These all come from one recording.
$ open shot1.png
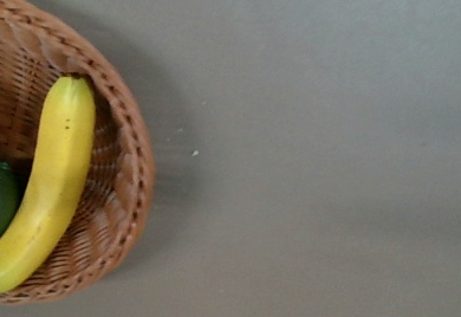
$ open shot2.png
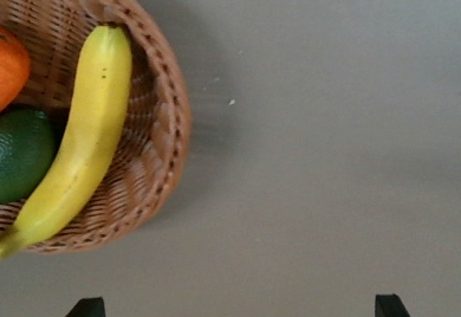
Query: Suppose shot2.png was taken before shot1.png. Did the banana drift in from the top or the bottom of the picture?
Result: the top
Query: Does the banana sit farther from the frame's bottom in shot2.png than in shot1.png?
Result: yes
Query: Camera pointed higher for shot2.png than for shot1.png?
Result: no
